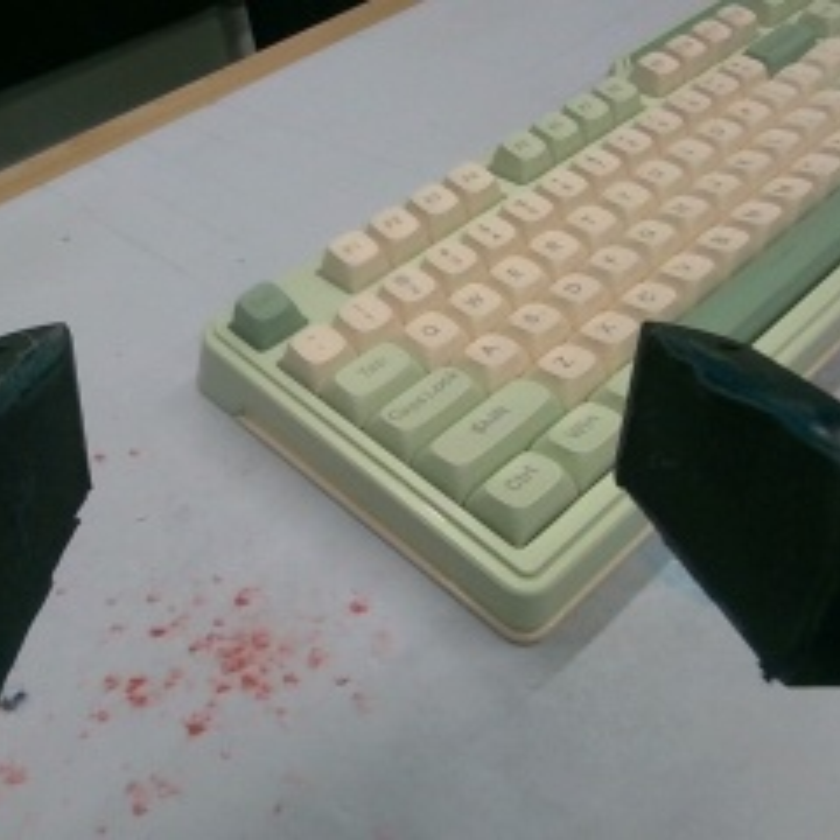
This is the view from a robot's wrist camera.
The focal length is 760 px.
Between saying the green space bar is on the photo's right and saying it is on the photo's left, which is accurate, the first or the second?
the first
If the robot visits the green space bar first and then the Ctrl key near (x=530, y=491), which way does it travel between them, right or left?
left
